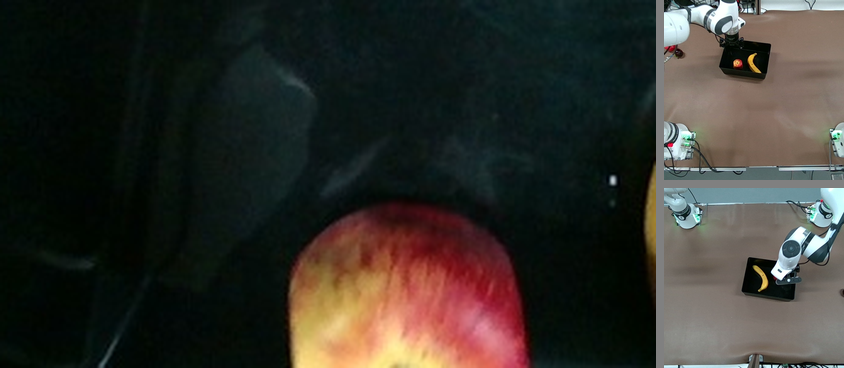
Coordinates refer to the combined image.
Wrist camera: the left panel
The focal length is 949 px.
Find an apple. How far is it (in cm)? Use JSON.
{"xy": [411, 347], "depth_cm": 23.4}
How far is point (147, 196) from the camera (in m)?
0.303
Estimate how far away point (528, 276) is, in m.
0.296
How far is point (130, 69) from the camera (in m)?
0.291
